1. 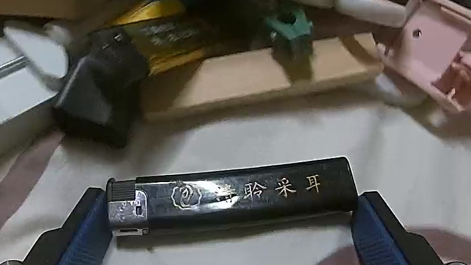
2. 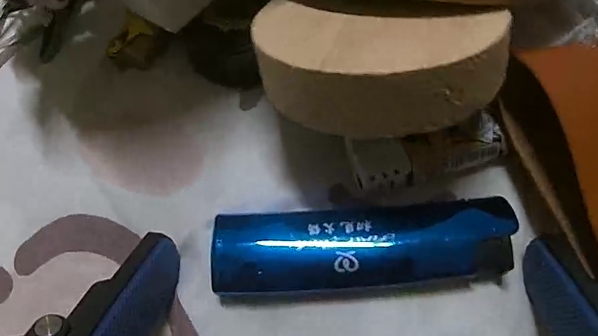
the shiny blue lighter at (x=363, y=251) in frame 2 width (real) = 2.1 centimeters
